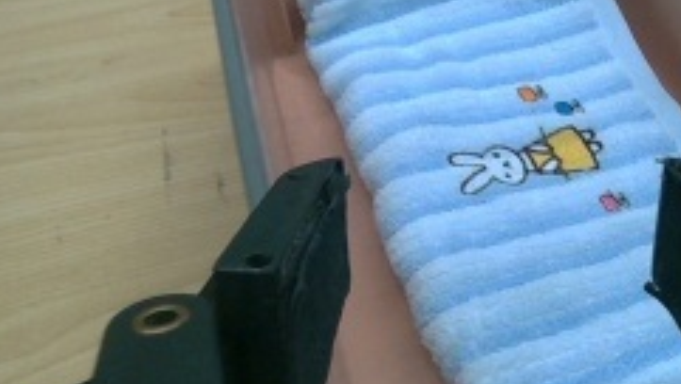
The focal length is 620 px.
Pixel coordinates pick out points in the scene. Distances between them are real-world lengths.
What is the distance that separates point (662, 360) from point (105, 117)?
0.254 metres

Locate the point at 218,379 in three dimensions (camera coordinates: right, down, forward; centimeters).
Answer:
(-1.1, 1.8, 6.1)

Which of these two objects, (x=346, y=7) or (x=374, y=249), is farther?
(x=346, y=7)

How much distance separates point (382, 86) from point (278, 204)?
0.588 feet

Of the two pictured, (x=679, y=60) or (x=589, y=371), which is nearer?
(x=589, y=371)

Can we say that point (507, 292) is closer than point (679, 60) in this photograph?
Yes

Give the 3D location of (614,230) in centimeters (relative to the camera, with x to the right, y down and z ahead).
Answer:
(10.2, 1.4, 21.6)

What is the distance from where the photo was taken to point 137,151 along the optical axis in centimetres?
28.5

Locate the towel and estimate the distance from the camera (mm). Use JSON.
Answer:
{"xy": [504, 114], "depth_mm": 249}

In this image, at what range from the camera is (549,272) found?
0.688 ft

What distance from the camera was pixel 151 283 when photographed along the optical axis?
24.6 cm

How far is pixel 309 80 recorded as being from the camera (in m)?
0.295

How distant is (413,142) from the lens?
0.800ft

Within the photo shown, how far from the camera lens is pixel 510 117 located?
249 mm

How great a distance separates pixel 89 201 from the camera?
0.272 meters

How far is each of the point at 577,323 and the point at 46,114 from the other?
250mm

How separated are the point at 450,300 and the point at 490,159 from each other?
0.062 m

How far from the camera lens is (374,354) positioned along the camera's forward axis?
0.717 ft
